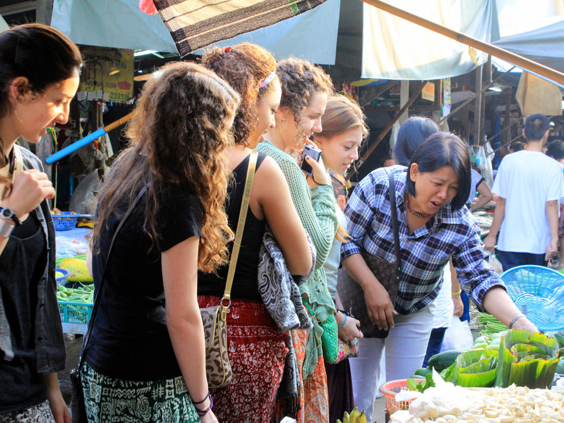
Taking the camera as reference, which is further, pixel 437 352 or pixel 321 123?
pixel 437 352

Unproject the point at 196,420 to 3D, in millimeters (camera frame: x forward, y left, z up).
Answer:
(1564, 244, -601)

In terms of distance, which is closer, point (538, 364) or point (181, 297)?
point (181, 297)

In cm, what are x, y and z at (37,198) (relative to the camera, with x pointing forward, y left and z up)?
(138, 62, 3)

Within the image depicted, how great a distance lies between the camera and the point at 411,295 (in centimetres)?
292

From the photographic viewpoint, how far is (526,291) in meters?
3.16

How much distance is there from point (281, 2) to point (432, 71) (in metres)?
4.26

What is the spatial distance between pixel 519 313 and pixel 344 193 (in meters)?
1.19

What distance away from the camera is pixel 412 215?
9.62 feet

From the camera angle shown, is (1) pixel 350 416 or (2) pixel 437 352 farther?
(2) pixel 437 352

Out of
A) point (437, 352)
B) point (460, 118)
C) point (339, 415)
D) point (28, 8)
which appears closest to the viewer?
point (339, 415)

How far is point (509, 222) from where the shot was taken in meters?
5.69

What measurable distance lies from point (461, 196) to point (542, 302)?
86 centimetres

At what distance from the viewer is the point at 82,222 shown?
17.3 ft

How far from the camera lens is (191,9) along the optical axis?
6.38ft

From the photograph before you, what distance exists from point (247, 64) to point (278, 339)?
0.96 m

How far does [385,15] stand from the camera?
519 cm

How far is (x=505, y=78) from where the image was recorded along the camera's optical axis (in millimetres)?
12636

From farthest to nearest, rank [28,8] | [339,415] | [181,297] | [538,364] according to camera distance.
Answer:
[28,8] → [339,415] → [538,364] → [181,297]

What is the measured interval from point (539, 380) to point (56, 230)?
4.16m

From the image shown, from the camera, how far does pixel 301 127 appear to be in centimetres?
238

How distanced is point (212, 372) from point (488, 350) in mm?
1388

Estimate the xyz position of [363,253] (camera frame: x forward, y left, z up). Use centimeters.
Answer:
(301, -45, -23)
